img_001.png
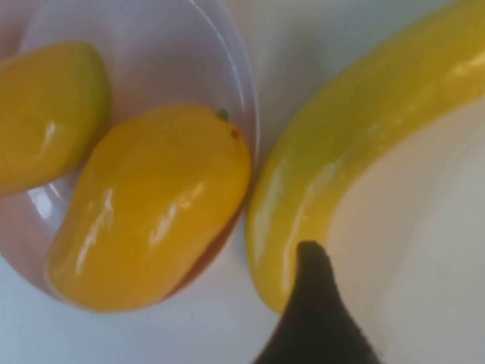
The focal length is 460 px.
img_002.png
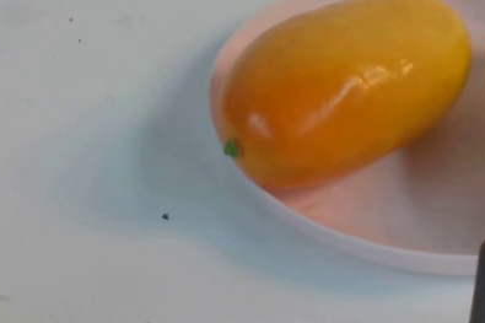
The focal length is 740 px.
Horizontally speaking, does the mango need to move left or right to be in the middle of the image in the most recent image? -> left
